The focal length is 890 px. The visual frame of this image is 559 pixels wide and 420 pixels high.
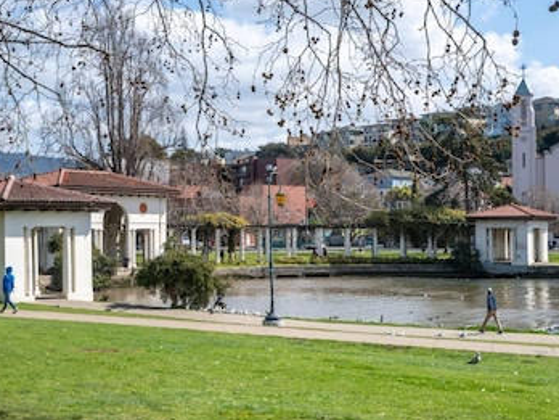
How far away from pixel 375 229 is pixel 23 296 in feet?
127

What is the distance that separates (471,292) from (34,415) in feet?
124

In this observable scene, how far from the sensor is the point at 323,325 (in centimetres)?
2411

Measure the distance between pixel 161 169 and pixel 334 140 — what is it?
49641mm

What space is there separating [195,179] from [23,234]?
54.2 feet

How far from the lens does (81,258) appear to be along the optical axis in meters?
32.3

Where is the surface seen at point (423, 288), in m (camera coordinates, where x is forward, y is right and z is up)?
(46.74, 7.56, -4.14)

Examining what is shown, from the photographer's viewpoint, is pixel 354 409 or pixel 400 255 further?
pixel 400 255

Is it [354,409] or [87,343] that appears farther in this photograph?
[87,343]

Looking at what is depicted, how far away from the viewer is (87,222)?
1260 inches

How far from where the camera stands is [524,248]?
5753cm

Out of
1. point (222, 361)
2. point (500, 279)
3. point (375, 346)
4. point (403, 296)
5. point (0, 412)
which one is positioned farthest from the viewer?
point (500, 279)

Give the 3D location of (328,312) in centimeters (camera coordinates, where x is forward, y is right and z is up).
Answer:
(3306, 182, -382)

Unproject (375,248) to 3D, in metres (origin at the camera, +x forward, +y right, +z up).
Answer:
(65.11, 7.00, -2.82)

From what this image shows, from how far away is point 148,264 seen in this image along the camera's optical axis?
98.8ft

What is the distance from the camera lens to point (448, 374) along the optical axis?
13.6 metres

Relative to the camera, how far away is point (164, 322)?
2343 cm

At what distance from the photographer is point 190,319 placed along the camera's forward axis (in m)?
24.5

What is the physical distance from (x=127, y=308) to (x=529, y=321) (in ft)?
44.3

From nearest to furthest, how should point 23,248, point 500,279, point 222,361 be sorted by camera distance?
point 222,361 → point 23,248 → point 500,279

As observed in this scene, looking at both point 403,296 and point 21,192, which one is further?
point 403,296

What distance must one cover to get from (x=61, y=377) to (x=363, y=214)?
187ft

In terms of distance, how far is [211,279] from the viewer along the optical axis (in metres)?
30.0
